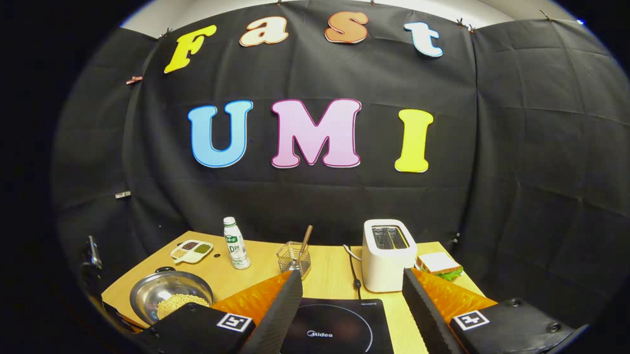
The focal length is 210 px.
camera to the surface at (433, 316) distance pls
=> About 63 mm.
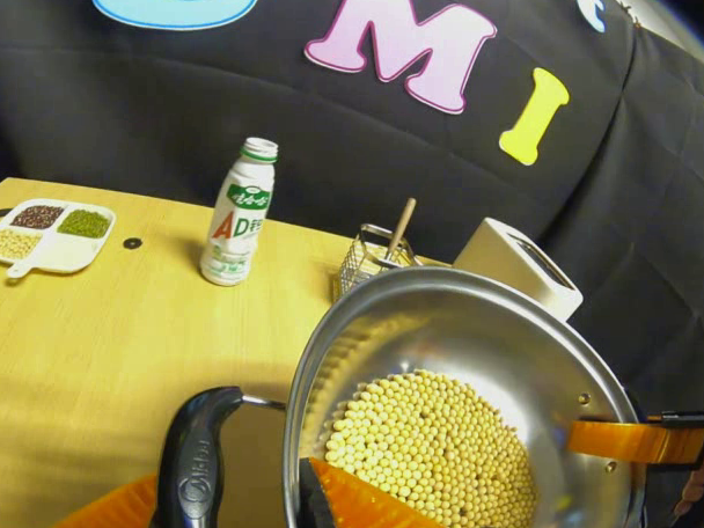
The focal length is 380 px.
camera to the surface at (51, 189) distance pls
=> About 462 mm.
